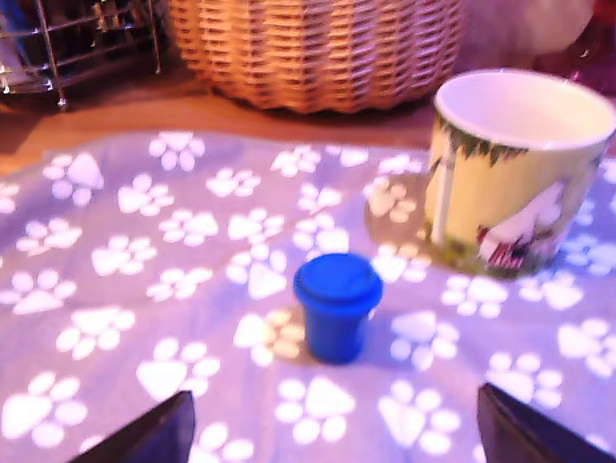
Looking at this photo, what's the depth of the coffee capsule at column 338, row 304? Measure in millimeters. 230 millimetres
Looking at this photo, what's the depth of the paw-print cloth at column 147, row 386? Measure in millimeters. 240 millimetres
Looking at this photo, what's the depth of the wicker basket at column 314, row 22? Measure in millimeters. 392 millimetres
Looking at this photo, what's the depth of the surface at column 558, row 67? Measure in millimeters. 521 millimetres
Looking at this photo, what's the depth of the coffee cup at column 518, row 168? Measure in millimeters. 262 millimetres
Looking at this photo, what's the depth of the surface at column 62, row 107? Measure in millimeters. 449 millimetres
